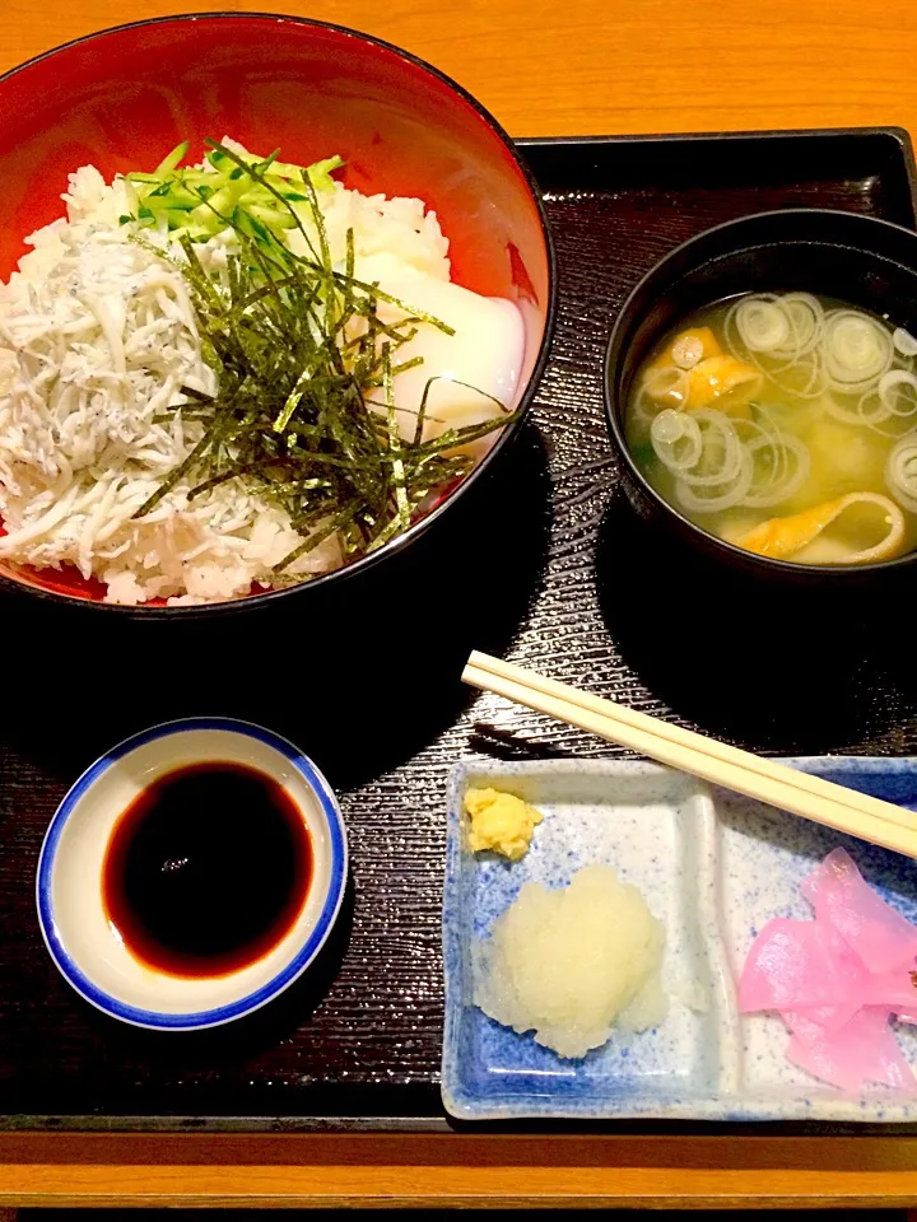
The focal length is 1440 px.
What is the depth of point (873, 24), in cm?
55.5
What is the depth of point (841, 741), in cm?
43.7
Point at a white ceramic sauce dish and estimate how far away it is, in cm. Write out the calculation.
Location: (87, 856)
Endpoints: (82, 996), (288, 744)
Size in pixels = √((288 − 82)² + (996 − 744)²) = 325 px
Physical size ≈ 9.4 cm
Depth = focal length × physical size ÷ size in pixels = 1440 × 9.4 ÷ 325 = 41.6 cm
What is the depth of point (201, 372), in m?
0.43
